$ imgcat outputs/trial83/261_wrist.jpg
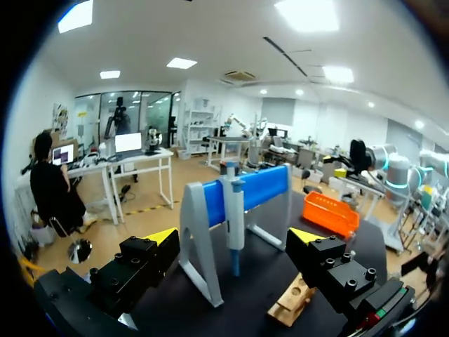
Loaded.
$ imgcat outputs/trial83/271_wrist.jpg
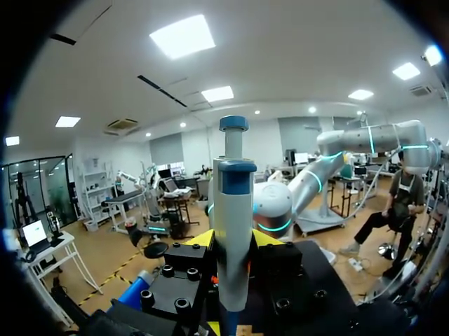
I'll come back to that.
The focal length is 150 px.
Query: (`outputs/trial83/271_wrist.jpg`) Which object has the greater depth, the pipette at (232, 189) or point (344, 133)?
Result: Point (344, 133).
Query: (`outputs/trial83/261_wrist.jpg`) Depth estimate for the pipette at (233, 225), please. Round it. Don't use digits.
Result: Twenty-two centimetres.
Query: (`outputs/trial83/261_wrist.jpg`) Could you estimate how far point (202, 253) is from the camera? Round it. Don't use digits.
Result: Twenty-one centimetres.
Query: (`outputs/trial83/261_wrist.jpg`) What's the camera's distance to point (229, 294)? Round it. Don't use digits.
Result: Twenty-seven centimetres.
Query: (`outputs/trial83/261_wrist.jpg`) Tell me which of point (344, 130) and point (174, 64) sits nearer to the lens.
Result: Point (174, 64).
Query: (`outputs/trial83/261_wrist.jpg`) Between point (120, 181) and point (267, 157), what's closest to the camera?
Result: Point (120, 181).
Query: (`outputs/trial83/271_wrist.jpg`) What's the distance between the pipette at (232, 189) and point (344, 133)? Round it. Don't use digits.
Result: Fifty-eight centimetres.
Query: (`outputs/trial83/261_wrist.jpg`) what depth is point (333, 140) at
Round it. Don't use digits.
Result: Four hundred thirteen centimetres.
